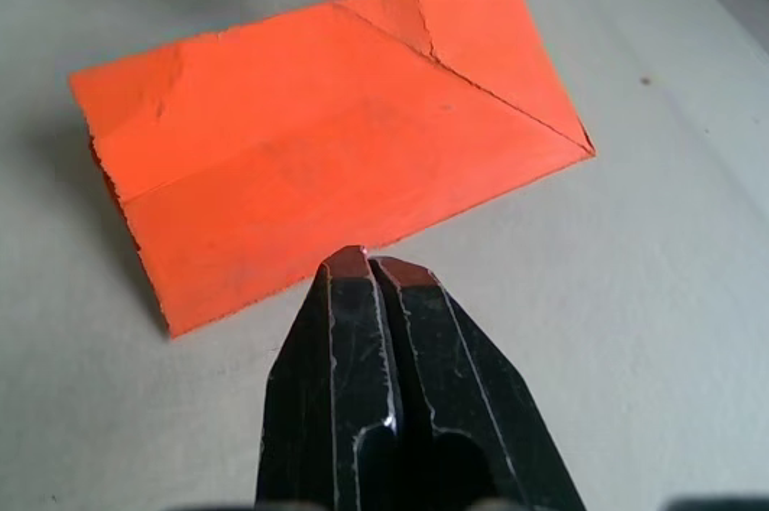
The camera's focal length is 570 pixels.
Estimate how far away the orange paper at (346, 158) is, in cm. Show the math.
Physical size ~ 7.2 cm
Edges: (286, 15), (383, 245)
Apparent size = sqrt((383 - 286)**2 + (245 - 15)**2) = 250 px
Distance = focal length * physical size / apparent size = 570 * 7.2 / 250 = 16.4 cm
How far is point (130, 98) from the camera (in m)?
0.145
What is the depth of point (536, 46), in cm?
18.9
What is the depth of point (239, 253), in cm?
15.0
